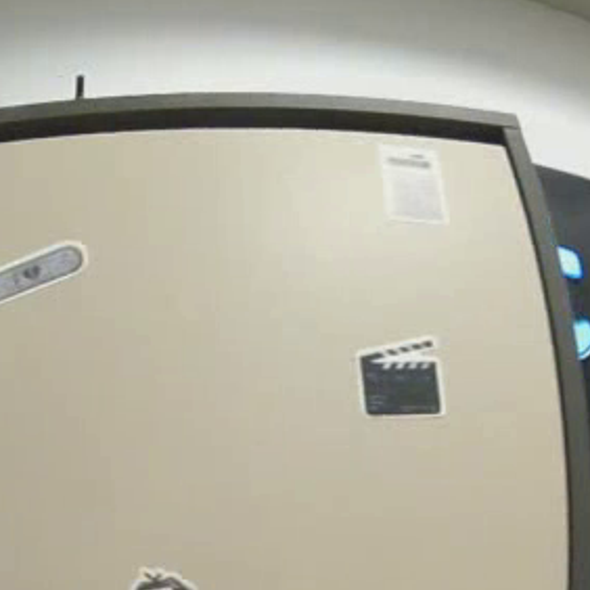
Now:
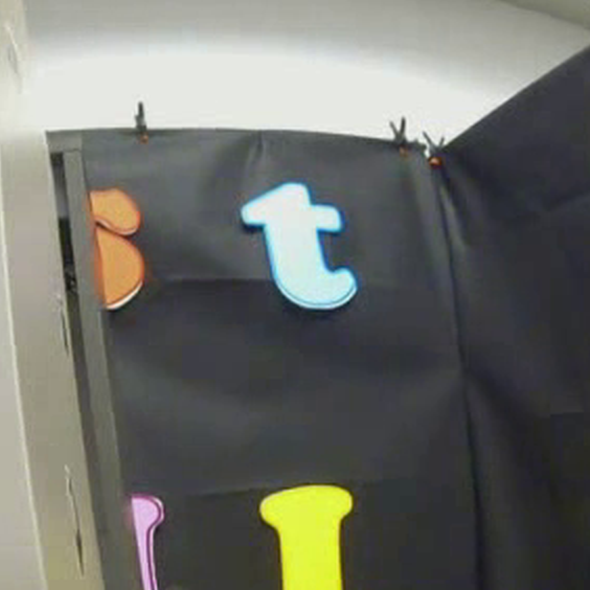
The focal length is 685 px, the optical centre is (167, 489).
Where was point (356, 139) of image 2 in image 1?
[583, 181]
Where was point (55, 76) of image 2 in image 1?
[279, 68]
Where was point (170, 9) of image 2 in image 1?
[391, 18]
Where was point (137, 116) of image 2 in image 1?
hidden
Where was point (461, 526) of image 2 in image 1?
out of view
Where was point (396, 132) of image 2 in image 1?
out of view
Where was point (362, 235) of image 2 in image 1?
out of view
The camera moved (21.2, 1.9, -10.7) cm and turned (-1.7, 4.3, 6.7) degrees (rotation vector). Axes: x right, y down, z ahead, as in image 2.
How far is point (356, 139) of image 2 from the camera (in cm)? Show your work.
In image 1: (583, 181)
Lens distortion: too large to triangulate
Estimated depth ~ 95.7 cm
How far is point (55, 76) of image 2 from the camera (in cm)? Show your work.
In image 1: (279, 68)
Lens distortion: too large to triangulate
Estimated depth ~ 95.8 cm
